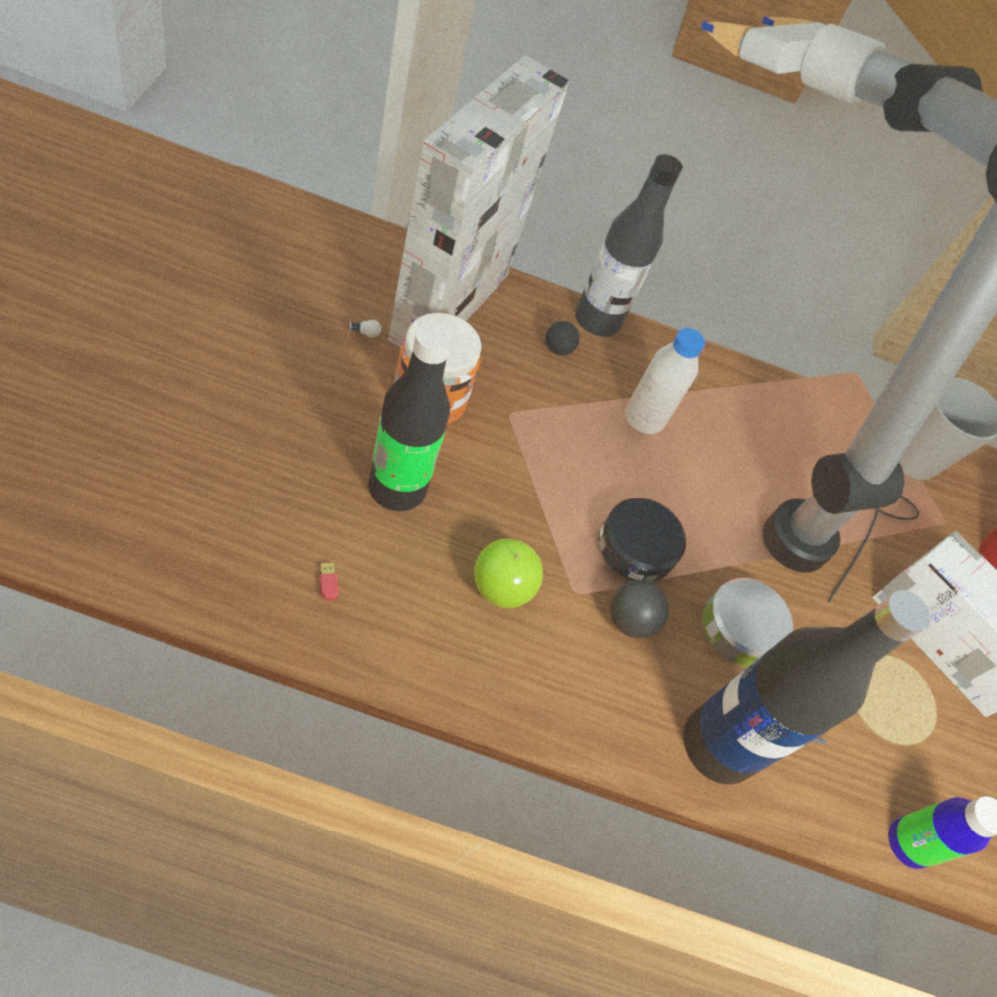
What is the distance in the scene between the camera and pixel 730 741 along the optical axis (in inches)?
30.64

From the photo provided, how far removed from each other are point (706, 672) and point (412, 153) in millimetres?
1699

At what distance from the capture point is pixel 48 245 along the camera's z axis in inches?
39.06

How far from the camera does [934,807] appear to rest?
0.802 meters

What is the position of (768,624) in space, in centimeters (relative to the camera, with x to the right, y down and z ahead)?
(26.6, 12.4, 90.0)

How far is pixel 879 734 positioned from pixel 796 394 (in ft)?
1.398

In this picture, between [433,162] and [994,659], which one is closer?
[433,162]

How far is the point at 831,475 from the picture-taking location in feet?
2.898

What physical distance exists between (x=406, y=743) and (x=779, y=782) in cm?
101.8

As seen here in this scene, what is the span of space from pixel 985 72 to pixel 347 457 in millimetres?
3553

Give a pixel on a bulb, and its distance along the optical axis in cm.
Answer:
(367, 328), 101.0 cm

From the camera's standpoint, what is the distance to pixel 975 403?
105.9 cm

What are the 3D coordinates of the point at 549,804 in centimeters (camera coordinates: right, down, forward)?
(9.8, 58.5, 174.9)

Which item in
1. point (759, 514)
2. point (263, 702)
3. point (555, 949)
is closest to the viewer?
point (555, 949)

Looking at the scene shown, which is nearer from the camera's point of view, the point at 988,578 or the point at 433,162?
the point at 433,162

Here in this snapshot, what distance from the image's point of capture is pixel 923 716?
921mm

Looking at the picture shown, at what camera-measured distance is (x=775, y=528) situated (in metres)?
0.969

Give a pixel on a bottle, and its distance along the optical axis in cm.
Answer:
(665,382), 96.7 cm

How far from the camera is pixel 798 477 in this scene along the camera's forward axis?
41.55 inches
